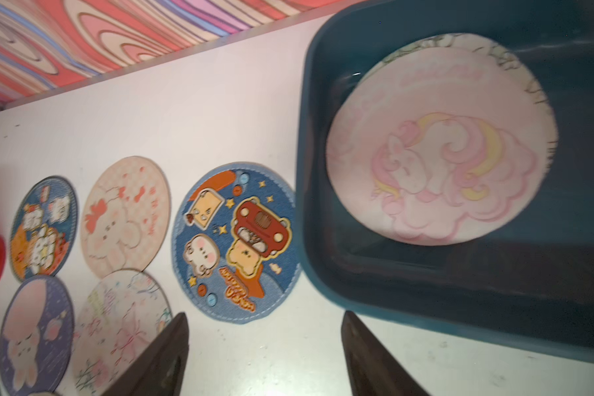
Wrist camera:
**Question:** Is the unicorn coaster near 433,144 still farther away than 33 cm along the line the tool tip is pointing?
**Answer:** No

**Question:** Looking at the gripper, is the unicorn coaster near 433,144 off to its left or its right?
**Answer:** Right

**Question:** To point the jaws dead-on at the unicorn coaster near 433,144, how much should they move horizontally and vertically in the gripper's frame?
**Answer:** Right 16.1 cm, then up 3.4 cm

